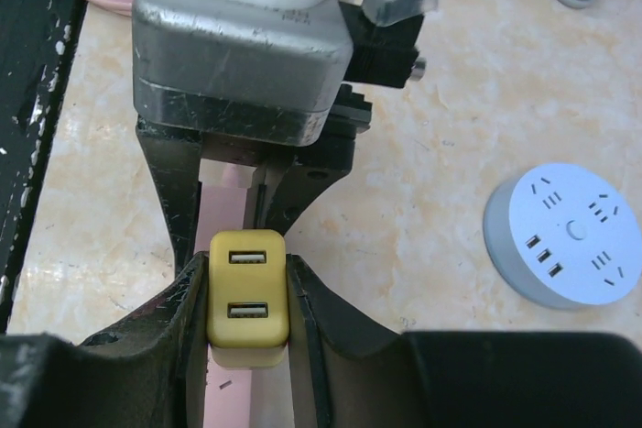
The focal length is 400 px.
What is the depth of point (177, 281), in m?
0.115
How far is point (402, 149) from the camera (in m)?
0.323
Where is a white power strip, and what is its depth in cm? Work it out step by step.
Location: (564, 242)
Edge pixels: (530, 170), (595, 304)
Span in the image = sqrt((595 - 530)^2 + (304 - 170)^2) = 149 px
True span ≈ 10.4 cm
Distance from the camera = focal length * true span / span in the image = 400 * 10.4 / 149 = 27.9 cm
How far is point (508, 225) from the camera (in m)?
0.284
